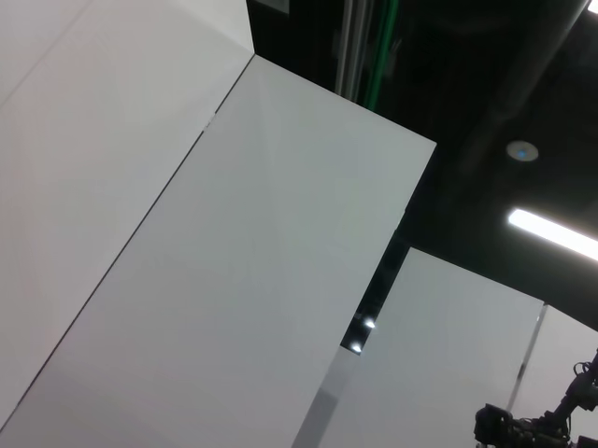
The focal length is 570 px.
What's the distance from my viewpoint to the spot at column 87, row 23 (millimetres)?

Approximately 647 millimetres.

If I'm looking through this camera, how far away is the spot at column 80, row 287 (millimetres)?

The depth is 850 millimetres.

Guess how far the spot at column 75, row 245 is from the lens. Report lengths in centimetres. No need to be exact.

Around 80 centimetres.

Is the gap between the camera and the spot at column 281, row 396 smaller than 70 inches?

Yes

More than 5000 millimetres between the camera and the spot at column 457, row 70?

No

